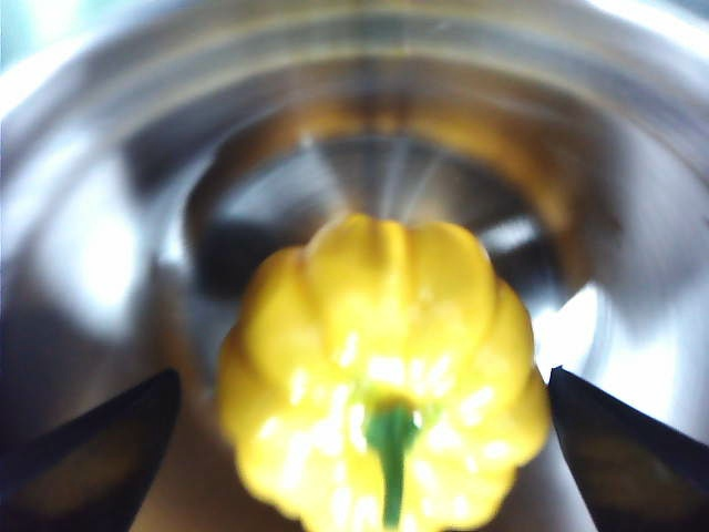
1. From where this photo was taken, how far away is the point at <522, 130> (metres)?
0.143 m
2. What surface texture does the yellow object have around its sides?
Rounded ridges with grooves between them
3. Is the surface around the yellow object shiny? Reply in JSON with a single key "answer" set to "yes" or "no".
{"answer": "yes"}
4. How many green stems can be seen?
One green stem
